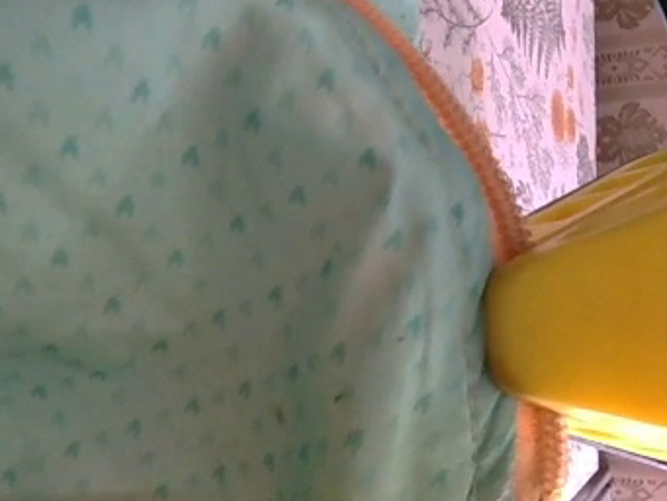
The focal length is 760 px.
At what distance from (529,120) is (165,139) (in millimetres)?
459

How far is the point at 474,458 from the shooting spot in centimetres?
8.7

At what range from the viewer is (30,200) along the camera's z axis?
0.291ft

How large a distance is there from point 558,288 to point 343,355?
26 mm

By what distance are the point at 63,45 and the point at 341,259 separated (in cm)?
3.8

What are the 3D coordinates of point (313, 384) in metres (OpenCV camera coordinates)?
(-0.002, 0.016, 0.088)

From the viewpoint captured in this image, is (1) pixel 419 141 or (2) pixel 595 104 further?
(2) pixel 595 104

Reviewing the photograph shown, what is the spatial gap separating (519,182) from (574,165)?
0.157 m

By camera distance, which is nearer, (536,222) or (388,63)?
(388,63)

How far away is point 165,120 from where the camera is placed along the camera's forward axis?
89mm

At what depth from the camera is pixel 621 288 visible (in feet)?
0.272

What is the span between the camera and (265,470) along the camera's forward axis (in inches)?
3.69

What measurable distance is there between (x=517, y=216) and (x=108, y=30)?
5.2 centimetres

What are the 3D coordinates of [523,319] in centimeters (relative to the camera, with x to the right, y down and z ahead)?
(2.2, 0.8, 8.6)

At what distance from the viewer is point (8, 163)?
87mm

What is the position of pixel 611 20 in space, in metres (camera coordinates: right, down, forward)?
(0.275, -0.227, 0.742)

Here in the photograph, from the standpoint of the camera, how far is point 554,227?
97 millimetres

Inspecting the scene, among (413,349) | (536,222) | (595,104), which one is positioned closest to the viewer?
(413,349)

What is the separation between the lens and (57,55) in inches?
3.38

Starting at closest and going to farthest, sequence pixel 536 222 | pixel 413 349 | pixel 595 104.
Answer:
pixel 413 349 → pixel 536 222 → pixel 595 104

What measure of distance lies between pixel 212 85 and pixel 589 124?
2.095 ft

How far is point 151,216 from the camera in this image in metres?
0.092
